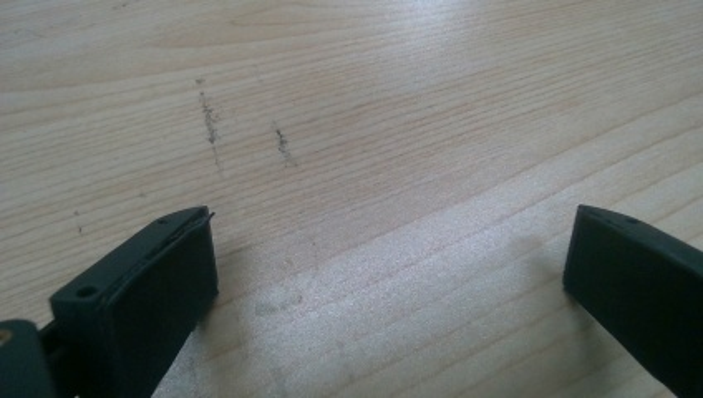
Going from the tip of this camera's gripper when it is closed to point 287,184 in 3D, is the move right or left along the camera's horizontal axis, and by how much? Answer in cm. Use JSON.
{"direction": "left", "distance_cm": 2.9}

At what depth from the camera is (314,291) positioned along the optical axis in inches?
3.79

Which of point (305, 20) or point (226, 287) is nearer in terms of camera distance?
point (226, 287)

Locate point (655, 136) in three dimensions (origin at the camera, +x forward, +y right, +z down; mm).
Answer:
(117, 100, -21)

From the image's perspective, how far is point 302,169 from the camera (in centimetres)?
11.3

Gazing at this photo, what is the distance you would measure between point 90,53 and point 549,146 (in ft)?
0.553

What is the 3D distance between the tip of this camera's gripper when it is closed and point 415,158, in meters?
0.023

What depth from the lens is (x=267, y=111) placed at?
0.123m

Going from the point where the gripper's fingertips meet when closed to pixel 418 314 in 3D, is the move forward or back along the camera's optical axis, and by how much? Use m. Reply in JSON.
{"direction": "back", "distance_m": 0.020}

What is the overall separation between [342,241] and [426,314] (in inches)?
1.18

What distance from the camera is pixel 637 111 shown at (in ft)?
0.400

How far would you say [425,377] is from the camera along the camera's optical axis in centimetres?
8.7

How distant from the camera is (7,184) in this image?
111 mm

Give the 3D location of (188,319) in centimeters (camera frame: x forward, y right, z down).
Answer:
(7.5, -3.4, 2.5)

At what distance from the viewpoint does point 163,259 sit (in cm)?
6.6

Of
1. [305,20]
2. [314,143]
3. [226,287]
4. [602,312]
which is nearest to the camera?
[602,312]

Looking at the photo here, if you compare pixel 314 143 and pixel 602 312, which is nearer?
pixel 602 312

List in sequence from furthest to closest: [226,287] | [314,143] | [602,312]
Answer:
[314,143], [226,287], [602,312]

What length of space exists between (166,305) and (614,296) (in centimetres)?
8.8

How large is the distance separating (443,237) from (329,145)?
46 millimetres

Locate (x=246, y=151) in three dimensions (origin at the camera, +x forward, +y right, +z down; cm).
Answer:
(11.6, -3.4, -1.5)

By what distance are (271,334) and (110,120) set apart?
0.092m

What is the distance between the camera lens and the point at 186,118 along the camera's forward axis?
12.2 cm

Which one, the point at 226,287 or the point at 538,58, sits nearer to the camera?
the point at 226,287

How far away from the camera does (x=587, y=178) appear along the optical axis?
111 millimetres

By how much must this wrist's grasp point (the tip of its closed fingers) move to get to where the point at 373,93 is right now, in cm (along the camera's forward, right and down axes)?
(1.2, -0.2, -4.4)

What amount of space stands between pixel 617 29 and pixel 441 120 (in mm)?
86
